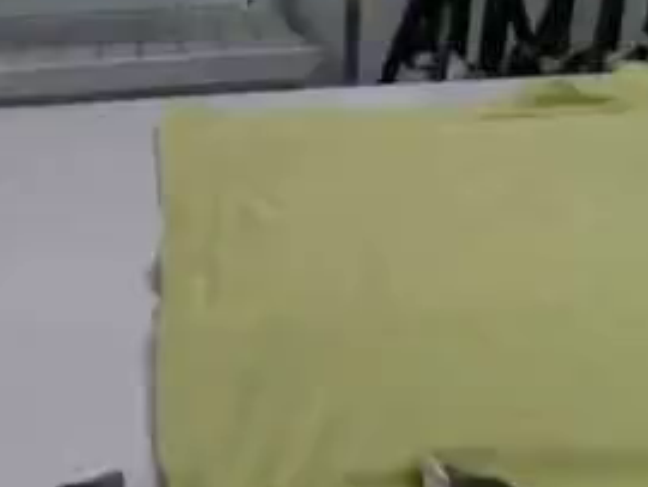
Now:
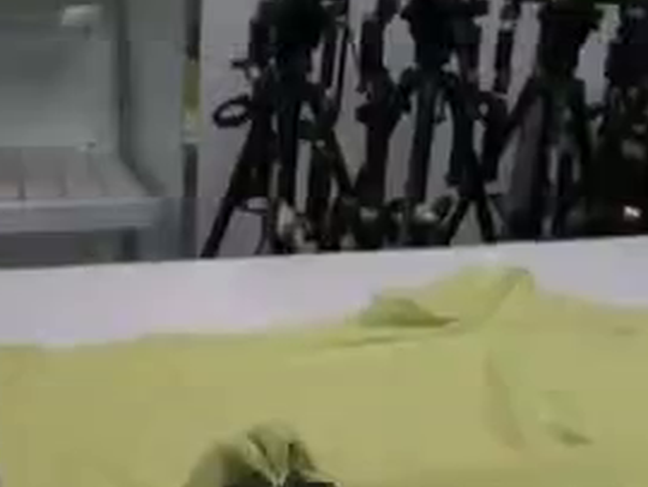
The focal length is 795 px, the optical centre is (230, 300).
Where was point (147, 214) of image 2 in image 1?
[308, 65]
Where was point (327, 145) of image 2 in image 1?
out of view
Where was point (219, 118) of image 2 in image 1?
out of view
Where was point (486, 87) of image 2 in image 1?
out of view
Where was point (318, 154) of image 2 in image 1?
out of view
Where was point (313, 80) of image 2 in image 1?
out of view
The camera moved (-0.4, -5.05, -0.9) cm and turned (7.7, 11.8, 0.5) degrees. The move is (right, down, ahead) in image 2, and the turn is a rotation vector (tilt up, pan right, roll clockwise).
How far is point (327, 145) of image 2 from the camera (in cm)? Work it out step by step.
Same point in image 1: out of view, so can't triangulate
Depth ≈ 119.6 cm
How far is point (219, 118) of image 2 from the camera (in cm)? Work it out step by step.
Same point in image 1: out of view, so can't triangulate
Depth ≈ 141.7 cm
